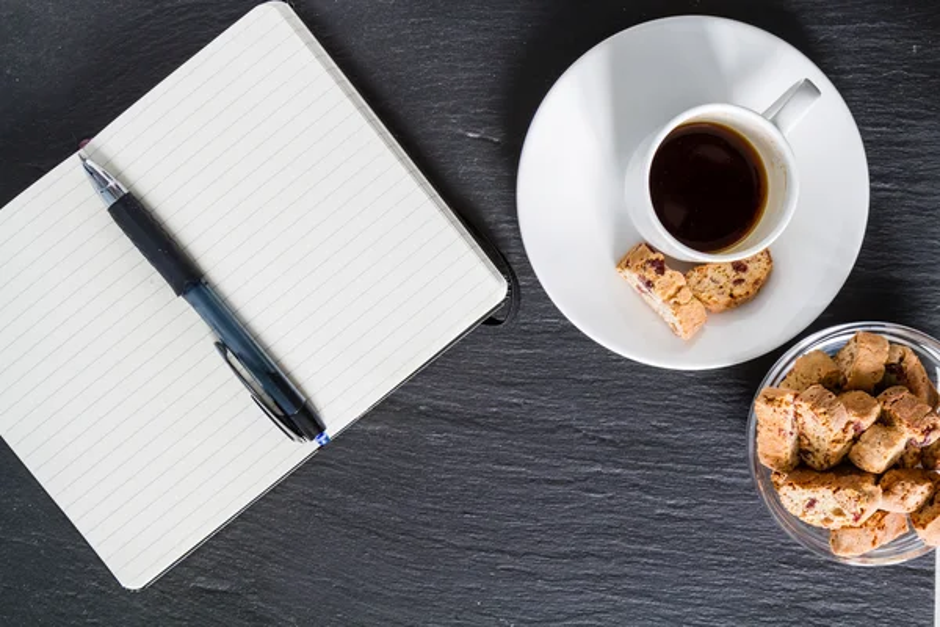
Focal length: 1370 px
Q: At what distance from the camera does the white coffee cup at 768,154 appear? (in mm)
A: About 510 millimetres.
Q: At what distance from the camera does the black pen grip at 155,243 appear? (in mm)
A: About 514 millimetres.
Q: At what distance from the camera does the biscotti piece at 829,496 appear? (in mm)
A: About 502 millimetres.
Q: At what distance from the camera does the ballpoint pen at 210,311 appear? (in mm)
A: About 515 millimetres.
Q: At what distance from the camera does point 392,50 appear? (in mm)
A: About 550 millimetres.
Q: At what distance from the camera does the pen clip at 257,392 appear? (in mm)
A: About 518 millimetres.
